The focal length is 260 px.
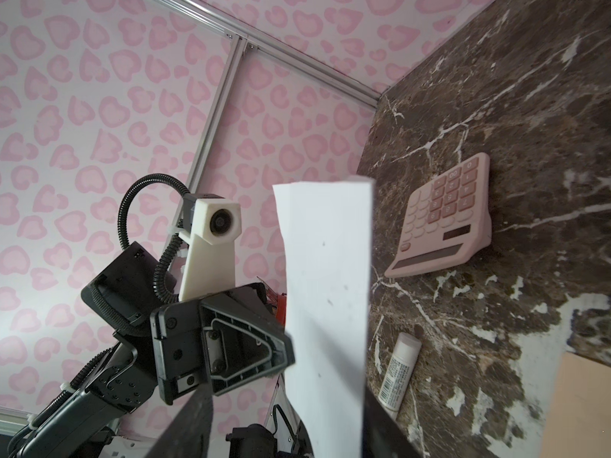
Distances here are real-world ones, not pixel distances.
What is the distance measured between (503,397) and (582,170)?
0.189m

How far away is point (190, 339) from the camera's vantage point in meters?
0.182

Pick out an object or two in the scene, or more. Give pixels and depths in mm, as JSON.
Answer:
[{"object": "pink calculator", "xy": [446, 222], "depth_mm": 319}]

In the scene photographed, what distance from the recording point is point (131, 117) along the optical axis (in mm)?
611

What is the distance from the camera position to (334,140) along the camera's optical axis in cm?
74.9

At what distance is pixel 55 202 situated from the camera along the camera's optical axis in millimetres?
573

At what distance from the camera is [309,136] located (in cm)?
73.0

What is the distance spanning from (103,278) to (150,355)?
0.096 meters

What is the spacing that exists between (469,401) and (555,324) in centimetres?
9.8

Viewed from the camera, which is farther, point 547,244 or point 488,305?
point 488,305

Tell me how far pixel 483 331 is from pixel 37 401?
36.92 inches

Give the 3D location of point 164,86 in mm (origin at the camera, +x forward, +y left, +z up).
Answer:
(627, 364, 343)

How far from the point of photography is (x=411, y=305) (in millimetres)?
362

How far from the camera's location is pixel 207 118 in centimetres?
62.1

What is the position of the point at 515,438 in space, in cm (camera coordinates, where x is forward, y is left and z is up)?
(21.7, -16.2, -15.3)

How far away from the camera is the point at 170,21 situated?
2.045 ft

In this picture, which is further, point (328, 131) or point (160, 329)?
point (328, 131)

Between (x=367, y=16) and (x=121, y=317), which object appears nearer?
(x=121, y=317)
